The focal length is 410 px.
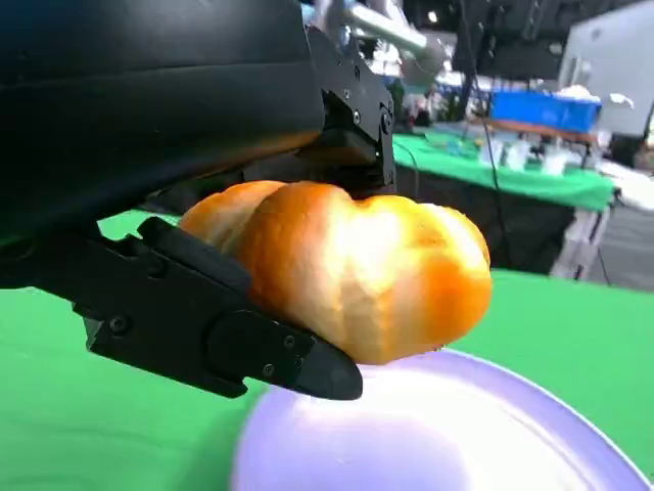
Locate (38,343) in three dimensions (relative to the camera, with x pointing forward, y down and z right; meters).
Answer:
(0.266, 0.064, -0.196)

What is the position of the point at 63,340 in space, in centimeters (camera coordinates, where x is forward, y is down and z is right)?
(27.2, 6.4, -18.4)

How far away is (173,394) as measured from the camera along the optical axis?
9.44 inches

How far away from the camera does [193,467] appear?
194 millimetres

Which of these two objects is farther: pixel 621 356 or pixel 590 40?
pixel 590 40

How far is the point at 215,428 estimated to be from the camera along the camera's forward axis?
0.719ft

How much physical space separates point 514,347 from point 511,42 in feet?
9.359

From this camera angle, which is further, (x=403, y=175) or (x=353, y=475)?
(x=403, y=175)

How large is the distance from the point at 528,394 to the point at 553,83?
9.756 ft

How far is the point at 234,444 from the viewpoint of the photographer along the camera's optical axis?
21.0 centimetres

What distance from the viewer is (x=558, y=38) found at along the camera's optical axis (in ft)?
8.355

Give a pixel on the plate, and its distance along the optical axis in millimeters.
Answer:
(451, 430), 231 millimeters

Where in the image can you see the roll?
[353,266]

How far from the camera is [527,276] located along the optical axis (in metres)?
0.504

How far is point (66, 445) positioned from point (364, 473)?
0.147 metres

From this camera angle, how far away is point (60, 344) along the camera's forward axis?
268mm

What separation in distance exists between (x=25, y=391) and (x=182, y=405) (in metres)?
0.088

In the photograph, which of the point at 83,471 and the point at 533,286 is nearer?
the point at 83,471

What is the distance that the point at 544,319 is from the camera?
392 millimetres
